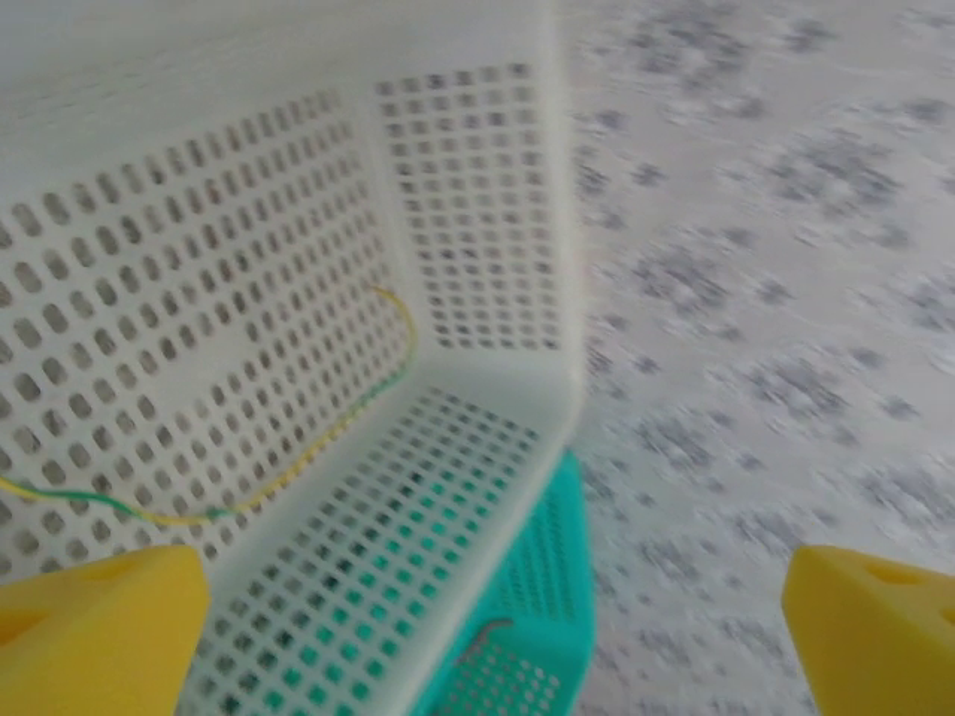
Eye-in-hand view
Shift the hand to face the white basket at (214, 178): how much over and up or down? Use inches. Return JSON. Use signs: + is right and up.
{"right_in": -4.6, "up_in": 1.4}

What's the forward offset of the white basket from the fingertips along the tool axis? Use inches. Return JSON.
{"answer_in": 7.1}

